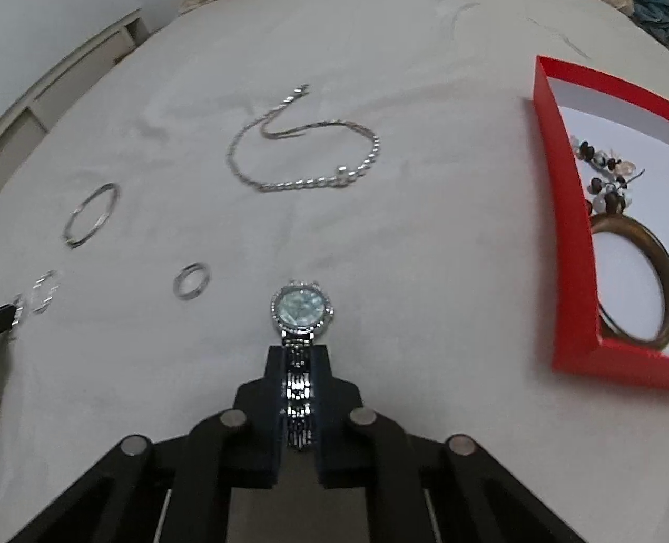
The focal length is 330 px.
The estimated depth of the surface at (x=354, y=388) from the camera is 3.6 in.
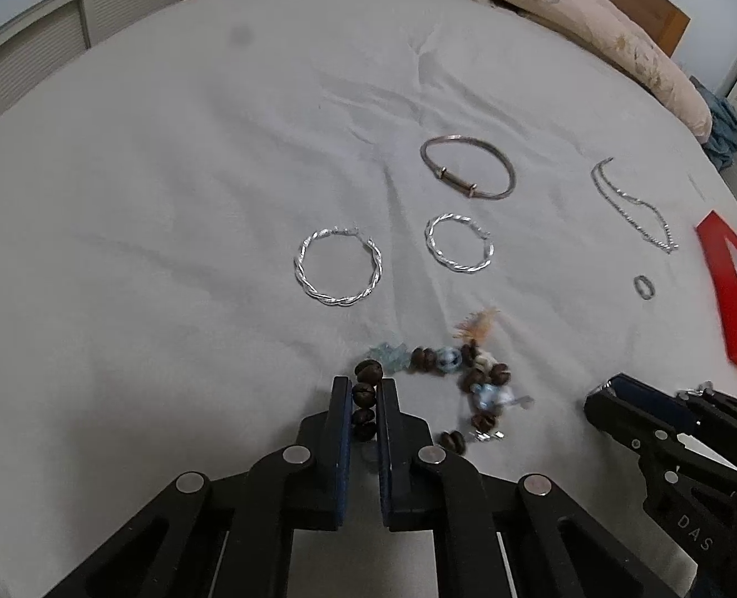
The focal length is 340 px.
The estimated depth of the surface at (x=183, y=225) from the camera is 6.3 in.
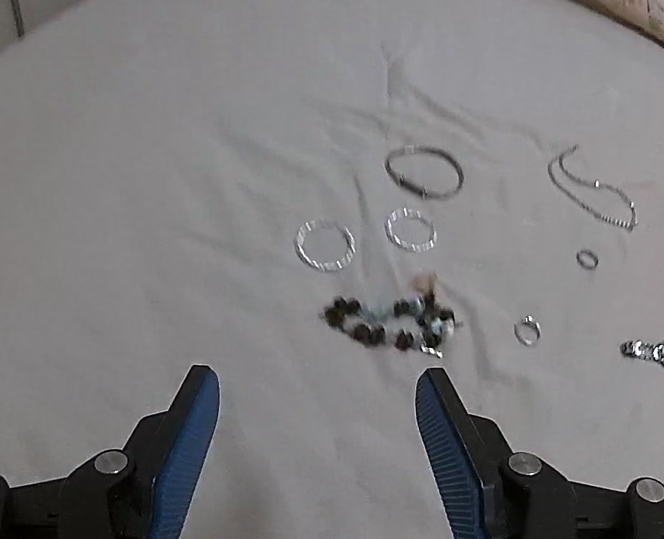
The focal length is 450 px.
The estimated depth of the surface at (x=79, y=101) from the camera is 15.7 in.
